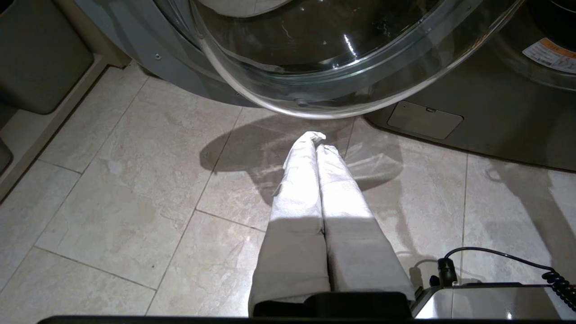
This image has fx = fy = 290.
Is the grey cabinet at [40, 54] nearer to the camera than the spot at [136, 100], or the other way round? The grey cabinet at [40, 54].
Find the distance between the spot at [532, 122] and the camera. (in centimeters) Approximately 68.7 centimeters.
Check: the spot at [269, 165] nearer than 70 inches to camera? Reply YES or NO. YES.
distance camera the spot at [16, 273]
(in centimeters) Approximately 76.3 centimeters.
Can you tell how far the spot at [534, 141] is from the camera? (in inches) Approximately 29.3 inches.
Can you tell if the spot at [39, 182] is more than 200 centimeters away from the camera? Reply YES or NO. NO.
